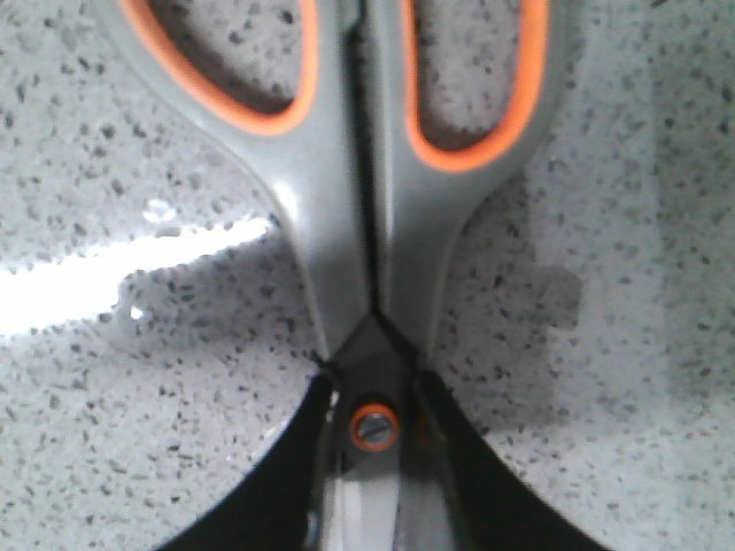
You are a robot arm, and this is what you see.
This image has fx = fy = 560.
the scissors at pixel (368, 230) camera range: 100mm.
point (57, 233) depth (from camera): 113mm.
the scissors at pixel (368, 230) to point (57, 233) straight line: 63mm.
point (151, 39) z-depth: 85mm.
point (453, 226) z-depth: 95mm.
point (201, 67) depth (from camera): 100mm.
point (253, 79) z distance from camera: 101mm.
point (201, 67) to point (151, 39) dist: 16mm.
